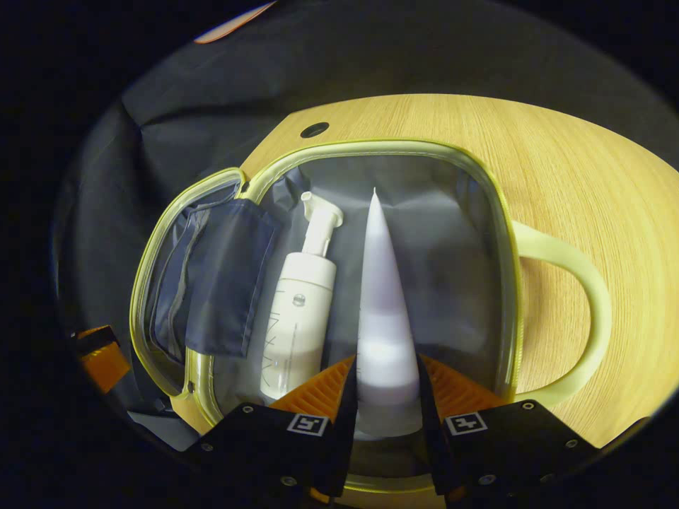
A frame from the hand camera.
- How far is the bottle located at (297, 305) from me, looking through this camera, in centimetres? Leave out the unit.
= 17.6
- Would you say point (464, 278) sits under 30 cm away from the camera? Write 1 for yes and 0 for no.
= 1
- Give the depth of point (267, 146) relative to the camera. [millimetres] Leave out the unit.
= 430
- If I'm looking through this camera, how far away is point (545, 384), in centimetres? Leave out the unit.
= 11.0
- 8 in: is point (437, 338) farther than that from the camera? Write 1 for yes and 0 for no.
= 0
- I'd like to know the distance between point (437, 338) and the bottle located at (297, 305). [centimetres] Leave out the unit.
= 11.5
